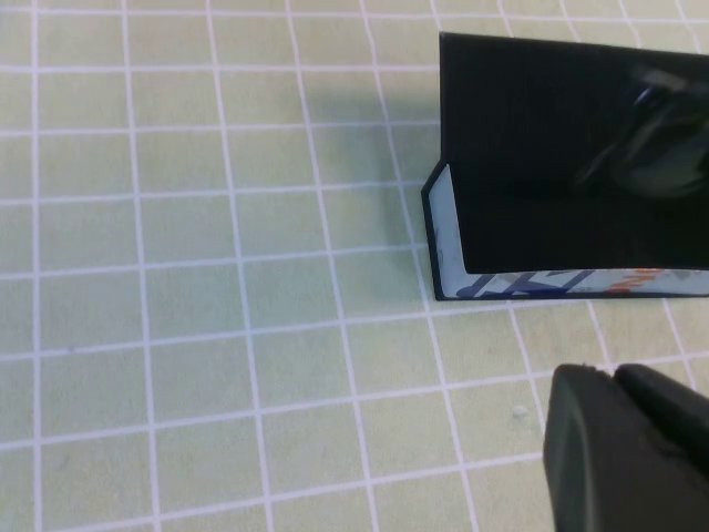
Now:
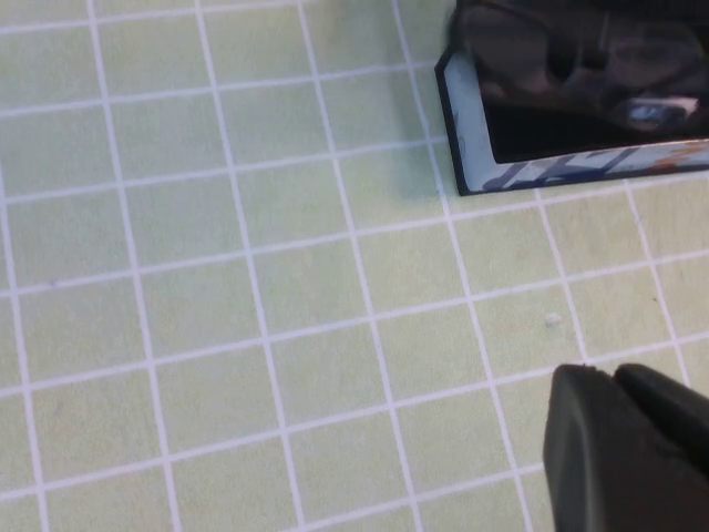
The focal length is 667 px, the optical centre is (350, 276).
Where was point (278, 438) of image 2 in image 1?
[262, 505]
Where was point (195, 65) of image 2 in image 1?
[216, 172]
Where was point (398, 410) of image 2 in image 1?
[374, 487]
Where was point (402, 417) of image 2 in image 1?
[378, 494]
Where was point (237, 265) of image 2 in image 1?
[237, 343]
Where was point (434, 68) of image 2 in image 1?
[421, 190]
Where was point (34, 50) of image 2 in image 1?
[80, 150]
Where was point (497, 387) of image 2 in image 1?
[468, 471]
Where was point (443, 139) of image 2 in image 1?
[425, 246]
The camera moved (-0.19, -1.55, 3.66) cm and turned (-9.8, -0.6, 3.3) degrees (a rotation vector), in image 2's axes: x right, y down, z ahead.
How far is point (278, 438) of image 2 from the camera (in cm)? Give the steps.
Same point in image 1: (262, 505)
Lens distortion: small
Without the rotation = (262, 505) rotated by (9.8, 0.6, -3.3) degrees = (282, 387)
Disparity in y = 387 - 438 = -51 px
Pixels from centre = 387 - 276 = 111 px
Depth = (focal length * move down - pixels from centre * move ahead) / disparity = (667 * (-1.55) - 111 * 3.66) / (-51) = (-1033.85 - 406.26) / (-51) = -1440.11 / (-51) = 28.2 cm
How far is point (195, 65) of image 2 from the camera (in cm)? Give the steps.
Same point in image 1: (216, 172)
Lens distortion: small
Without the rotation = (216, 172) rotated by (9.8, 0.6, -3.3) degrees = (208, 59)
Disparity in x = 208 - 195 = 13 px
Pixels from centre = 208 - 350 = -142 px
Depth = (focal length * move right - pixels from centre * move ahead) / disparity = (667 * (-0.19) - (-142) * 3.66) / 13 = (-126.73 - (-519.72)) / 13 = 392.99 / 13 = 30.2 cm
